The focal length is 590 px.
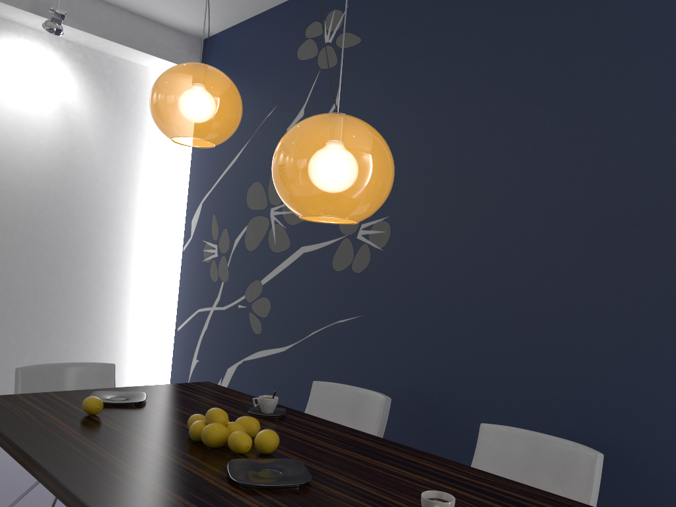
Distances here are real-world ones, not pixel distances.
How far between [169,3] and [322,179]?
12.8ft

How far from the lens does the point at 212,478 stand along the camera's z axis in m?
1.61

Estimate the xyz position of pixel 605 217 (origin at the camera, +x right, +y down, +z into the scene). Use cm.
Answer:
(120, -16, 264)

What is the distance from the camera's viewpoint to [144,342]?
5401mm

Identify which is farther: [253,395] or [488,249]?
[253,395]

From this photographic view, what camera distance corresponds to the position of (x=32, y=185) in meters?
4.72

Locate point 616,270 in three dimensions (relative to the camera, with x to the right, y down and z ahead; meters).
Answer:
(1.23, 0.08, 2.58)

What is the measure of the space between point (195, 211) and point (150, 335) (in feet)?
4.09

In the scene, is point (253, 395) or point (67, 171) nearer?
point (253, 395)

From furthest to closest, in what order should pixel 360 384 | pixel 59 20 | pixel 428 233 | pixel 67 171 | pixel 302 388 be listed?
pixel 67 171
pixel 59 20
pixel 302 388
pixel 360 384
pixel 428 233

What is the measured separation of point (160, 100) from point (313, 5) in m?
2.50

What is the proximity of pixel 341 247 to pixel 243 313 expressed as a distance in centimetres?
115

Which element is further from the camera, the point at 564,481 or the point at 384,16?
the point at 384,16

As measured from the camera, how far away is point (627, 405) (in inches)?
98.3

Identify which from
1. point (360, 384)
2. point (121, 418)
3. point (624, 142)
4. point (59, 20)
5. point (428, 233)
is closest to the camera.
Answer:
point (121, 418)

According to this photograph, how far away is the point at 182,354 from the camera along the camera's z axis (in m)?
5.15

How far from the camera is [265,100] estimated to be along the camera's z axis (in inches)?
182

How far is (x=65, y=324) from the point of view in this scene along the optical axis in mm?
4909

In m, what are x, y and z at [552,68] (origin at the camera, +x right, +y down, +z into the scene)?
(1.06, -0.91, 2.89)

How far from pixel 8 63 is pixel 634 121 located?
4.46 meters

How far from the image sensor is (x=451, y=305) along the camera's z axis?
3.18 metres

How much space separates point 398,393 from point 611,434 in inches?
47.1

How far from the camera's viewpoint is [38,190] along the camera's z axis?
4750 mm
